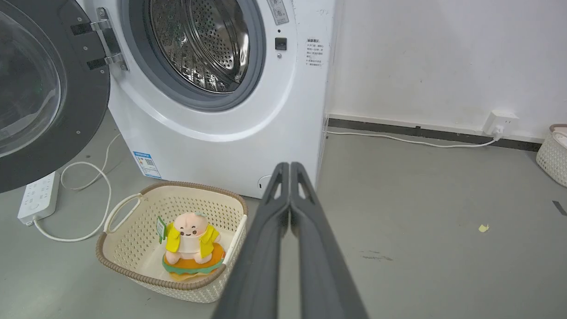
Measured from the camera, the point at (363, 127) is 104 centimetres away.
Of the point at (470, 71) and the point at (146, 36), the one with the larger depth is the point at (470, 71).
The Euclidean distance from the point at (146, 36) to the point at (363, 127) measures 88 centimetres.
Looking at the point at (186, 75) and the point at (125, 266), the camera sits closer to the point at (125, 266).
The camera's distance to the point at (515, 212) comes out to 68 centimetres.
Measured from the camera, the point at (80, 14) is 44 centimetres away.
